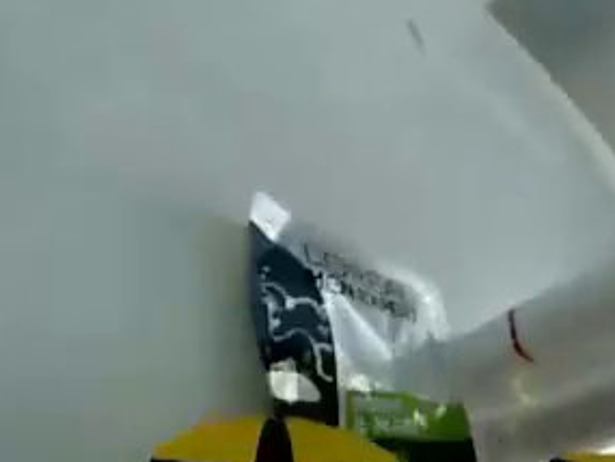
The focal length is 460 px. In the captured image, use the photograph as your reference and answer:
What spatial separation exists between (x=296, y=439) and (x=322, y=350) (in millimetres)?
55

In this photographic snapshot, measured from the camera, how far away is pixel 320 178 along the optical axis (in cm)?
21.1

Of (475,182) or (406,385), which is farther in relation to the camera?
(475,182)

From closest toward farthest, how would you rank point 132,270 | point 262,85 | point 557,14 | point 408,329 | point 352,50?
point 132,270 < point 408,329 < point 262,85 < point 352,50 < point 557,14

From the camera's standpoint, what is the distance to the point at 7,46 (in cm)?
13.9

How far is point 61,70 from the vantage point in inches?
5.92

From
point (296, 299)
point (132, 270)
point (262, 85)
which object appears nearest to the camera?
point (132, 270)

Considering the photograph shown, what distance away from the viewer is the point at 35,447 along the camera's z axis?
0.294ft

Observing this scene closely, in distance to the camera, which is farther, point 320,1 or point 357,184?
point 320,1

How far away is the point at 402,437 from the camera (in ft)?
0.487

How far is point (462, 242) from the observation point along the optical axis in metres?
0.266

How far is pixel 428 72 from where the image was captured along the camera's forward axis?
391 millimetres

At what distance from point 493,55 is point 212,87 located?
2.070ft

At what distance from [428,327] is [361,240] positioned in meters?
0.050

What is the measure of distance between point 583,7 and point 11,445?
3.247 meters

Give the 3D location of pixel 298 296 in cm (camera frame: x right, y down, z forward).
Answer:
(-0.3, 2.3, 15.5)

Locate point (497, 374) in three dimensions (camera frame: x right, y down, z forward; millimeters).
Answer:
(90, 68, 196)

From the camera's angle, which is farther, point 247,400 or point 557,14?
point 557,14

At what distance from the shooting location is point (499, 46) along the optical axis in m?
0.773

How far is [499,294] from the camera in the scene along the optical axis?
26.5 centimetres

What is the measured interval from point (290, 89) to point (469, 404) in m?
0.184

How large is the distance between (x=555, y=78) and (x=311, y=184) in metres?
2.869

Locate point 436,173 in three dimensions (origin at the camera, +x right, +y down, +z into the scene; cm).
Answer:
(8.5, -3.7, 29.0)
